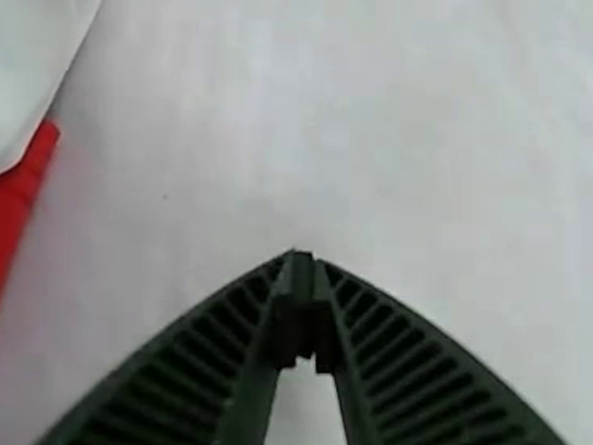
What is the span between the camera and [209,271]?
0.483 ft

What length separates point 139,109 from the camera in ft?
0.499

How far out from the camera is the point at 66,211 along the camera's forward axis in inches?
6.10

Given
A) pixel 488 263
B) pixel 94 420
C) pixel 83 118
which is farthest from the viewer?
pixel 83 118

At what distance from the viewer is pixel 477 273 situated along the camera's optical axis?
135 millimetres

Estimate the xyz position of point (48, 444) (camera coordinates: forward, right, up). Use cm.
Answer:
(8.8, -2.9, -2.6)

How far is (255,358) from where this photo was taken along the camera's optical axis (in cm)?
10.5

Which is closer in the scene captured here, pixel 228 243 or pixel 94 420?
pixel 94 420

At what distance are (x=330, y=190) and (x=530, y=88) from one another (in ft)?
0.142

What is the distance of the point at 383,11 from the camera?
14.1 cm

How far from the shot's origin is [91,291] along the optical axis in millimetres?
153

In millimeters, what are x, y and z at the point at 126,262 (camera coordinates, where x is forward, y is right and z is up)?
(151, -35, -8)

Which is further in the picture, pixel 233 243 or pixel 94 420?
pixel 233 243

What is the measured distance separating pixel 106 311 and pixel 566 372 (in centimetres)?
9.1

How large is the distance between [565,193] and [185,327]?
7.3cm

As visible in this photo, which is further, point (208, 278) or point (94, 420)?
point (208, 278)

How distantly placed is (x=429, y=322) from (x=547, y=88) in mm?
56

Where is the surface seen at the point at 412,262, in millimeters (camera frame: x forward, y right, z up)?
(138, 22, -8)

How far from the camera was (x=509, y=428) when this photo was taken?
0.087m

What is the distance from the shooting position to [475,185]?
0.135 metres

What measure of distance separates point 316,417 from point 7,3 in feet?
0.311

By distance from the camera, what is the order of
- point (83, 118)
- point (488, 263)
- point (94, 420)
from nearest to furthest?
point (94, 420) < point (488, 263) < point (83, 118)

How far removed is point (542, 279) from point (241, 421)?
0.065 m
